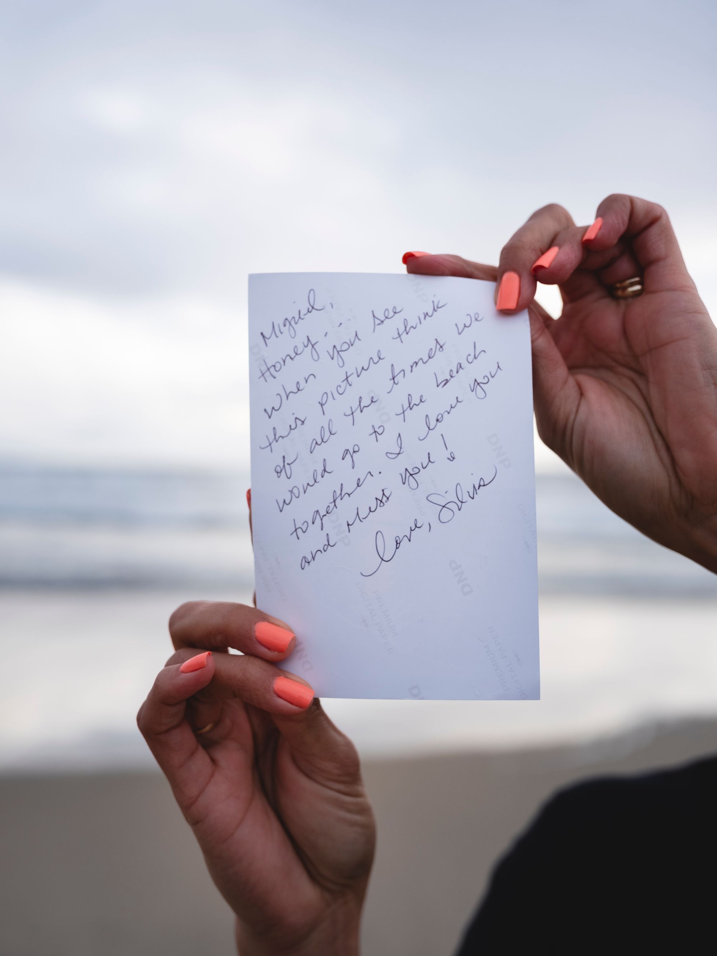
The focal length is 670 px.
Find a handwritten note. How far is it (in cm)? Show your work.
Pixel: (396, 483)
Opposite edges: (359, 276), (433, 698)
Span in pixels = √((433 - 359)² + (698 - 276)²) = 428 px
Actual span ≈ 15.3 cm
Depth = focal length · actual span / span in pixels = 670 · 15.3 / 428 = 24.0 cm
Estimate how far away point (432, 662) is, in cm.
23.4
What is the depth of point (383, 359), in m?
0.245
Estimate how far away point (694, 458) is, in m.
0.264
